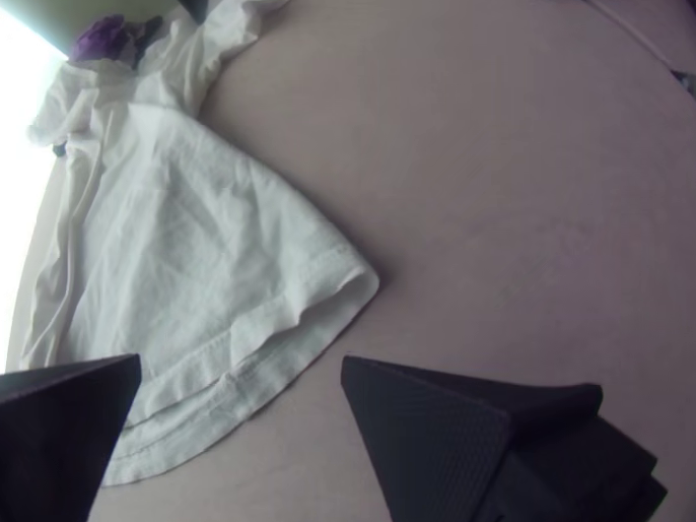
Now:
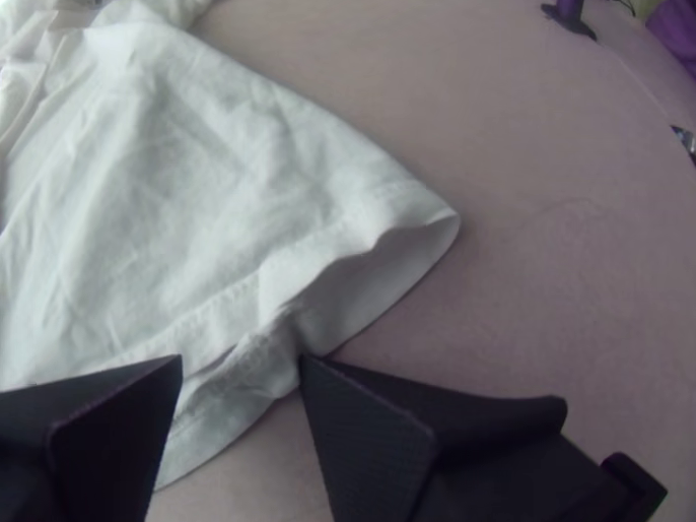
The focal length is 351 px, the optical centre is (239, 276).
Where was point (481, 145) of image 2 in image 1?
[414, 190]
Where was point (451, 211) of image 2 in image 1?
[364, 265]
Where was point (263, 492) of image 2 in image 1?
[238, 462]
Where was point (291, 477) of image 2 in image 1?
[253, 454]
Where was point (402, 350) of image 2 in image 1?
[324, 372]
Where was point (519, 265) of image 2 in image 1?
[432, 299]
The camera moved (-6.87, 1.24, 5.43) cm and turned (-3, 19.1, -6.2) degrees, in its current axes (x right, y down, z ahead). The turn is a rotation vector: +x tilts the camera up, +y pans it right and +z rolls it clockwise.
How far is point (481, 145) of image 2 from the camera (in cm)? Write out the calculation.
Match in image 1: (414, 190)
Lens distortion: too large to triangulate
Estimated depth ≈ 11.7 cm
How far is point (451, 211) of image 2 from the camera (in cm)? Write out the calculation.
Match in image 1: (364, 265)
Lens distortion: too large to triangulate
Estimated depth ≈ 10.3 cm
